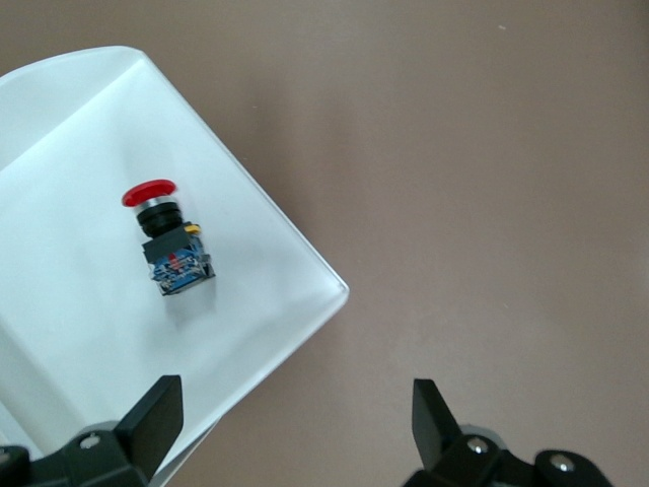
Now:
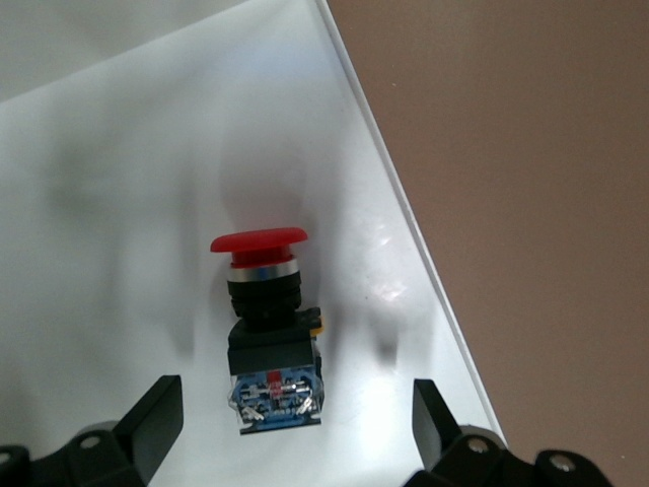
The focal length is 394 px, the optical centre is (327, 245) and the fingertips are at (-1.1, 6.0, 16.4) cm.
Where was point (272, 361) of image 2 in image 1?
[168, 248]
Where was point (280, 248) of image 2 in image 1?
[159, 191]
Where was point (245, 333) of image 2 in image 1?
[151, 239]
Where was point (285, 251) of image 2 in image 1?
[163, 190]
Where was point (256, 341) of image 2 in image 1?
[157, 241]
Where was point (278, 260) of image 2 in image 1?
[158, 194]
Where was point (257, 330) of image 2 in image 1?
[157, 236]
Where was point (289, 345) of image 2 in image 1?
[176, 236]
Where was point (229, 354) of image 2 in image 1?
[145, 252]
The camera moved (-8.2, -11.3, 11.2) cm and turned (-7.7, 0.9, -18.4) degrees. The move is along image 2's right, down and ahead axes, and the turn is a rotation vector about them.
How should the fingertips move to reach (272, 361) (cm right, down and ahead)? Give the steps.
Match in image 1: (168, 248)
Lens distortion: small
Corrected for the turn = (168, 248) rotated by (7.7, -0.9, 18.4) degrees = (174, 143)
Disparity in y = 143 - 361 = -218 px
Pixels from centre = 143 - 245 = -102 px
Depth = (focal length * move down - pixels from centre * move ahead) / disparity = (394 * (-11.3) - (-102) * 11.2) / (-218) = (-4452.2 - (-1142.4)) / (-218) = -3309.8 / (-218) = 15.2 cm
Right of the camera = (x - centre x) * depth / focal length = (272 - 327) * 15.2 / 394 = -2.1 cm
Down from the camera = (y - centre y) * depth / focal length = (361 - 245) * 15.2 / 394 = 4.5 cm
Offset = (right, down, depth) - fingertips = (-2.1, 4.5, 15.2) - (-1.1, 6.0, 16.4) = (-1.0, -1.5, -1.2) cm
Is that point where the fingertips would close? maybe
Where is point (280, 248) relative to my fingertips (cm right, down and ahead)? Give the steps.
Match in image 1: (159, 191)
Lens distortion: small
Corrected for the turn = (159, 191) rotated by (7.7, -0.9, 18.4) degrees = (181, 82)
Disparity in y = 82 - 248 = -166 px
Pixels from centre = 82 - 245 = -163 px
Depth = (focal length * move down - pixels from centre * move ahead) / disparity = (394 * (-11.3) - (-163) * 11.2) / (-166) = (-4452.2 - (-1825.6)) / (-166) = -2626.6 / (-166) = 15.8 cm
Right of the camera = (x - centre x) * depth / focal length = (280 - 327) * 15.8 / 394 = -1.9 cm
Down from the camera = (y - centre y) * depth / focal length = (248 - 245) * 15.8 / 394 = 0.1 cm
Offset = (right, down, depth) - fingertips = (-1.9, 0.1, 15.8) - (-1.1, 6.0, 16.4) = (-0.8, -5.9, -0.6) cm
Is that point where the fingertips would close? no
